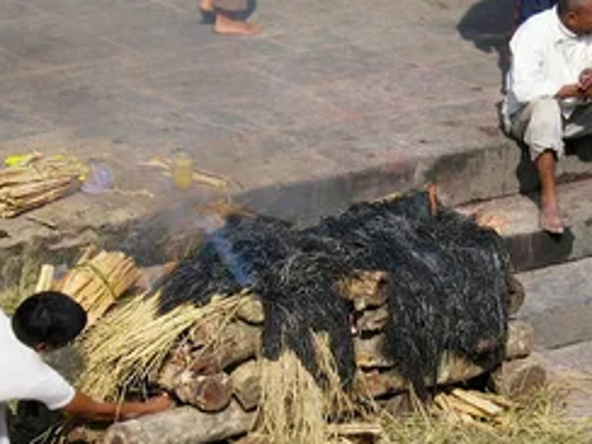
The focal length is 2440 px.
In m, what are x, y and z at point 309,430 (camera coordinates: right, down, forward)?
(0.04, 0.65, 7.62)

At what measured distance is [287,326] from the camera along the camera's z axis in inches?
303

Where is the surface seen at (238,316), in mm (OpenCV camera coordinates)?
(-180, 300, 7753)

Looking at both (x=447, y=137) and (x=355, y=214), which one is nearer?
(x=355, y=214)

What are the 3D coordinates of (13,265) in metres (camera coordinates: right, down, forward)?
(-1.00, 0.15, 8.69)

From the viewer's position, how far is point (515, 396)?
8226 mm

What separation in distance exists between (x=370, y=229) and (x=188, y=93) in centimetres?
241

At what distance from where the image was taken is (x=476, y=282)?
26.7 ft

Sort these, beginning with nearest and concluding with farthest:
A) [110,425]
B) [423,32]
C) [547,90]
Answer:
[110,425]
[547,90]
[423,32]

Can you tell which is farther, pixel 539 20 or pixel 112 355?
pixel 539 20

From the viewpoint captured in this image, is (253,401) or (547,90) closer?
(253,401)

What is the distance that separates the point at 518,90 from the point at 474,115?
31.8 inches

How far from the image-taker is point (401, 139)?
9.97m

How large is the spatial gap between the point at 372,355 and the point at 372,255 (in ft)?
1.16

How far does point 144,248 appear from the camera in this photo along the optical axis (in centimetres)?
888

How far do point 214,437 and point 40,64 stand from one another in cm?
353

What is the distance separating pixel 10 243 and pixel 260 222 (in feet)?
3.14

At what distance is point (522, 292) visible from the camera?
8435mm

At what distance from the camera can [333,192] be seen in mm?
9488

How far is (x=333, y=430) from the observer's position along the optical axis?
7.72m

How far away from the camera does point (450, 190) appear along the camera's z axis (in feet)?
32.1

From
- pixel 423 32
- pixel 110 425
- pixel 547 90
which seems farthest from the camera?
pixel 423 32

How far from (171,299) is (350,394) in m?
0.66
